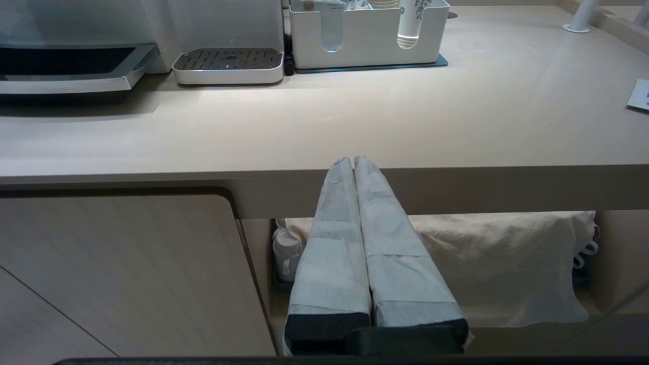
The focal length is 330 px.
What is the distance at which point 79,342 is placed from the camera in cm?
77.1

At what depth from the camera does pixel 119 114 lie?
51.7 centimetres

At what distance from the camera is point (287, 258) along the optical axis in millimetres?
740

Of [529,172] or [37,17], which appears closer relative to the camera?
[529,172]

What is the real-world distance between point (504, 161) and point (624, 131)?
220mm

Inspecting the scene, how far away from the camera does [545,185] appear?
45.4cm

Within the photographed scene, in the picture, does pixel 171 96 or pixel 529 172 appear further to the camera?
pixel 171 96

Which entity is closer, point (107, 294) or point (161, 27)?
point (161, 27)

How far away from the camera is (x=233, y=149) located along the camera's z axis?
45.2cm

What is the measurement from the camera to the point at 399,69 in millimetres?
628

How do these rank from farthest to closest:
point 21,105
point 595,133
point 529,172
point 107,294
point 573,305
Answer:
point 573,305 → point 107,294 → point 21,105 → point 595,133 → point 529,172

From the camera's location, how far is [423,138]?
1.547 ft

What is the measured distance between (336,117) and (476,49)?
0.409 metres

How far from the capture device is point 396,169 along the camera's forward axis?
425mm

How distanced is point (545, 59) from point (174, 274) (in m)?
0.824

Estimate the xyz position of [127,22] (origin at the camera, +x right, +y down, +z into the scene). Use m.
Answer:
(-0.324, -0.271, 0.543)

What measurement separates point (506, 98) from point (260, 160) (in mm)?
423

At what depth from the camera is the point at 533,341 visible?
88.8cm

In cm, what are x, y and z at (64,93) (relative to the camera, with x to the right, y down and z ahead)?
(-41.6, -15.0, 52.7)

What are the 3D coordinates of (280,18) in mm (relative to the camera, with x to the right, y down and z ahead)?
(-76, -293, 576)

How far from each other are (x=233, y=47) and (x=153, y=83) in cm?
16.0

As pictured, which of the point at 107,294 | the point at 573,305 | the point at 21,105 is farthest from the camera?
the point at 573,305

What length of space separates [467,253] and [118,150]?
2.325 feet
